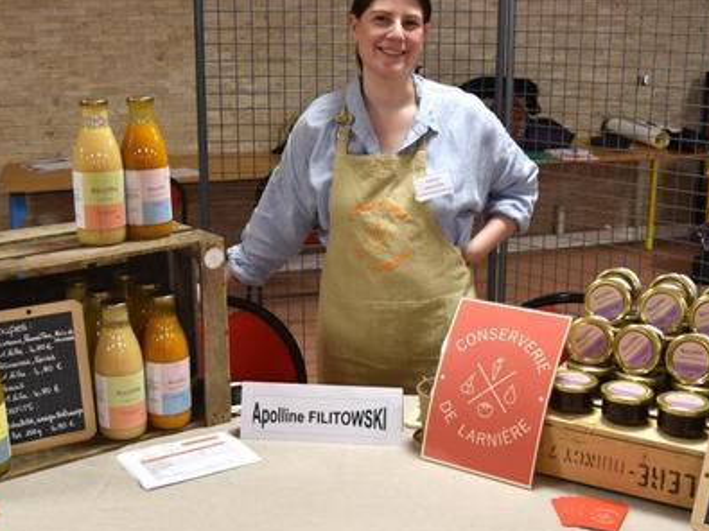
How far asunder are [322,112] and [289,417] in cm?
73

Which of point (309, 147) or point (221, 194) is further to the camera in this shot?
point (221, 194)

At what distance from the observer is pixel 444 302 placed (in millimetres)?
2007

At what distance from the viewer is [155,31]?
5.27 meters

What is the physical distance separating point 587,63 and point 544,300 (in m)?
4.40

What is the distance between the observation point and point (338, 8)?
5.56m

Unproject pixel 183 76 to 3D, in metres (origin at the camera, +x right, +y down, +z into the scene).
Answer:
(-0.97, -1.08, 5.39)

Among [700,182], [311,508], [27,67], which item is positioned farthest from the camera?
[700,182]

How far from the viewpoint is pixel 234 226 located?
5721 mm

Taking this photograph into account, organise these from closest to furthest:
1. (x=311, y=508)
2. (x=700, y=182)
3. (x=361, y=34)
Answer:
(x=311, y=508)
(x=361, y=34)
(x=700, y=182)

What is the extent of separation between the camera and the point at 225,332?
5.30ft

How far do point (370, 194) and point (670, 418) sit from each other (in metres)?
0.83

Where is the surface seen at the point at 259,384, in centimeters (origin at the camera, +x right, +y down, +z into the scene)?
(-16, 21, 163)

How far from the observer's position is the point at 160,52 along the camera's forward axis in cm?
532

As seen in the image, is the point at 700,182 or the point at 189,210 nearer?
the point at 189,210

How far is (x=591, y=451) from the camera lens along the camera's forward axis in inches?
54.6

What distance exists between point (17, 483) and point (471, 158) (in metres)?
1.13

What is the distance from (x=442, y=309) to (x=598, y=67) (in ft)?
14.6

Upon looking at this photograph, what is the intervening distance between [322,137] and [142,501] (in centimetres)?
92

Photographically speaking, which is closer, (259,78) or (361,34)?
(361,34)

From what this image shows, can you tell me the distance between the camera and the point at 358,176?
6.41ft

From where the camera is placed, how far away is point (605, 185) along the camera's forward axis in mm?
6507

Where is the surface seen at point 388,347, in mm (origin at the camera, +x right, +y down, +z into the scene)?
(74, 176, 2024)
